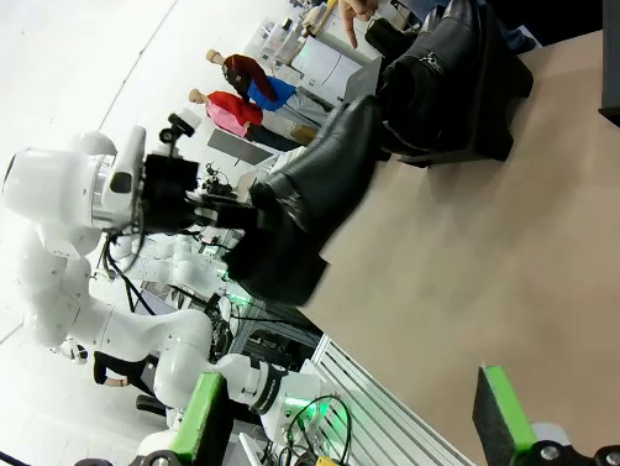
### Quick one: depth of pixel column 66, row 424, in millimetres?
2545 mm, roughly.

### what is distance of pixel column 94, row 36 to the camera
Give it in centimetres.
308.9 cm, roughly.

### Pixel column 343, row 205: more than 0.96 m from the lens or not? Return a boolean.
False

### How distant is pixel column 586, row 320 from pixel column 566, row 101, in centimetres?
I'd say 31.9 cm.

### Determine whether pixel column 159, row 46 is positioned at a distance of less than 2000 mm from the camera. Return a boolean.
False

